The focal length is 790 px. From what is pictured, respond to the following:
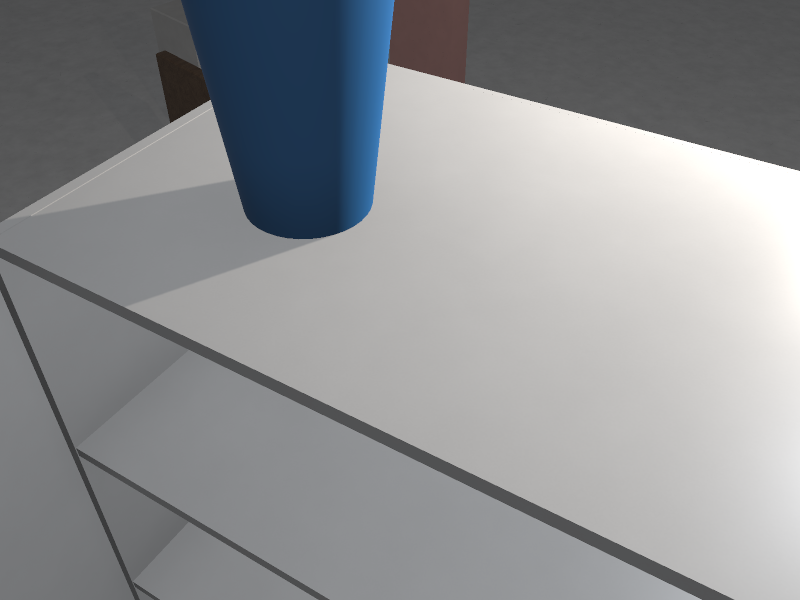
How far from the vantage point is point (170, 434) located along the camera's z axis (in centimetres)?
41.4

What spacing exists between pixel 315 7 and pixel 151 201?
0.133 m

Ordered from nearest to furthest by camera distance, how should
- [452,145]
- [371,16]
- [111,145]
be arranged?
[371,16]
[452,145]
[111,145]

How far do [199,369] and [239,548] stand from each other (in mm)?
120

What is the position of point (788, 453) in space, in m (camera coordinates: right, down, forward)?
(0.118, 0.047, 0.239)

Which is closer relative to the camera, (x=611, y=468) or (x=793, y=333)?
(x=611, y=468)

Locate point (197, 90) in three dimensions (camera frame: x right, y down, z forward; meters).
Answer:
(-0.516, -0.534, 2.007)

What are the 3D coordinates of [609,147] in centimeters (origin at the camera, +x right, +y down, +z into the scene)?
(10.1, -7.3, 37.8)

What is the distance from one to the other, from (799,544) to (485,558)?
168 millimetres

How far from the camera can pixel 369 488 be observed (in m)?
0.388

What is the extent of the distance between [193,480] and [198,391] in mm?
60

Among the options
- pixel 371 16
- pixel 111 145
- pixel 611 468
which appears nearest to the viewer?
pixel 611 468

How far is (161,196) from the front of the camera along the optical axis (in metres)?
0.346

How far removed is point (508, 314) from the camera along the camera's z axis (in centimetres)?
28.7

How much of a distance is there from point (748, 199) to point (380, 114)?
0.166 meters

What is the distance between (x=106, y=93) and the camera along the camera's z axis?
2.982m

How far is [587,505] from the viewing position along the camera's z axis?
0.739 feet

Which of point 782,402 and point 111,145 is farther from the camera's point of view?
point 111,145

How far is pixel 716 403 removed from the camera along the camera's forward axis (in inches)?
10.02

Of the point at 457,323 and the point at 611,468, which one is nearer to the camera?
the point at 611,468

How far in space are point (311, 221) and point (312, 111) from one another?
0.051 metres

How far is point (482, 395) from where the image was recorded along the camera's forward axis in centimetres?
25.7

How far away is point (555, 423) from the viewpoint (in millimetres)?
248
